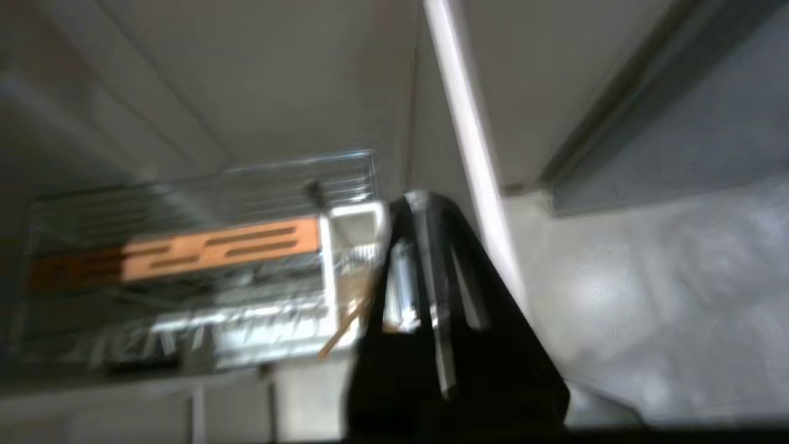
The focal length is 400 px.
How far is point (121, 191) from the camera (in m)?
0.552
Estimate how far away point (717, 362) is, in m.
0.981
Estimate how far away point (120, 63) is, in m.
0.464
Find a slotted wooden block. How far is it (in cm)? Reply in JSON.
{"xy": [176, 254], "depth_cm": 50.8}
